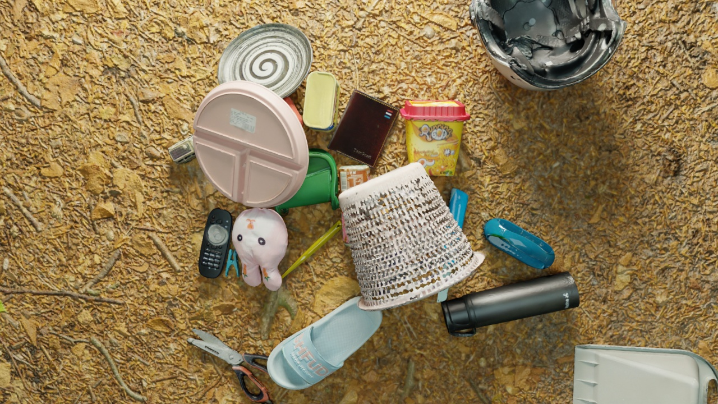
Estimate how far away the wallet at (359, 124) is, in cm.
95.9
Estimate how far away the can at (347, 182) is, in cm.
95.3
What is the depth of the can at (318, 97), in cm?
92.2
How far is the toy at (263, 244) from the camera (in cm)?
96.0
